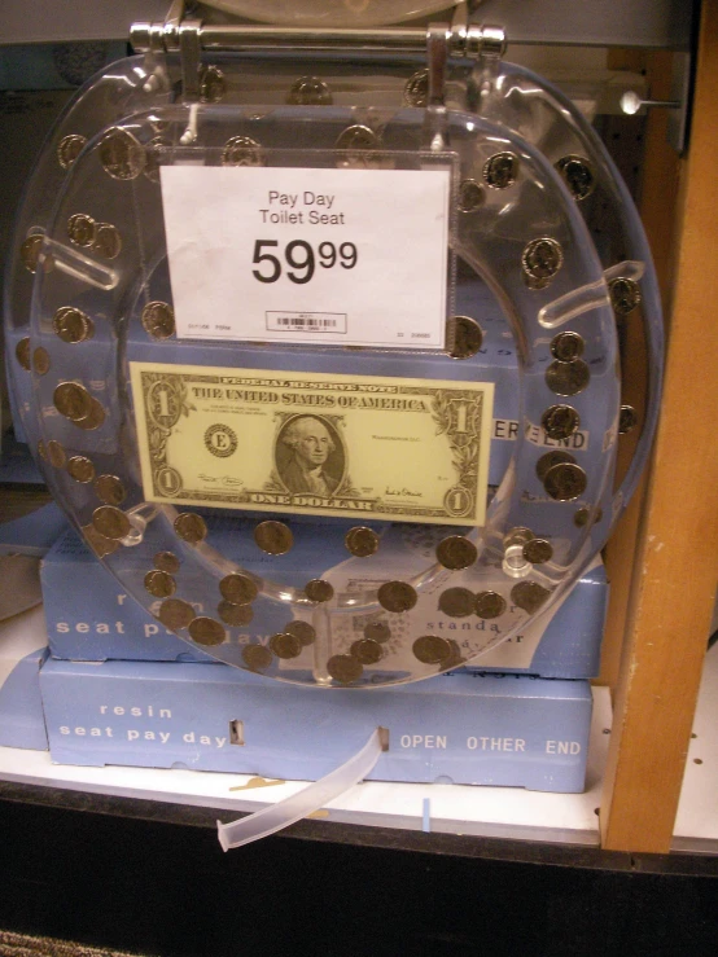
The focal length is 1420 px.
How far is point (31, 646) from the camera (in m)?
0.991
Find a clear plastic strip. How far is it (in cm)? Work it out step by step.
Position in the image: (302, 798)
Edge pixels: (222, 846), (382, 749)
Apparent span = sqrt((382 - 222)**2 + (846 - 749)**2) = 187 px
Physical span ~ 12.4 cm
Distance = focal length * physical span / apparent span = 1420 * 12.4 / 187 = 94.2 cm
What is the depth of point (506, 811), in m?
0.937
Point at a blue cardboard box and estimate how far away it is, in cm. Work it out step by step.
Position in the image: (147, 640)
Edge pixels: (46, 597), (602, 628)
Apparent span = sqrt((602 - 46)**2 + (628 - 597)**2) = 557 px
Physical span ~ 35.9 cm
Distance = focal length * physical span / apparent span = 1420 * 35.9 / 557 = 91.5 cm
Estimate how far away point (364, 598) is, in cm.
88.5
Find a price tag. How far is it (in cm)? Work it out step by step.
Position in the image: (309, 254)
Edge pixels: (169, 244), (446, 264)
Apparent span = sqrt((446 - 169)**2 + (264 - 244)**2) = 278 px
Physical span ~ 15.1 cm
Distance = focal length * physical span / apparent span = 1420 * 15.1 / 278 = 77.1 cm
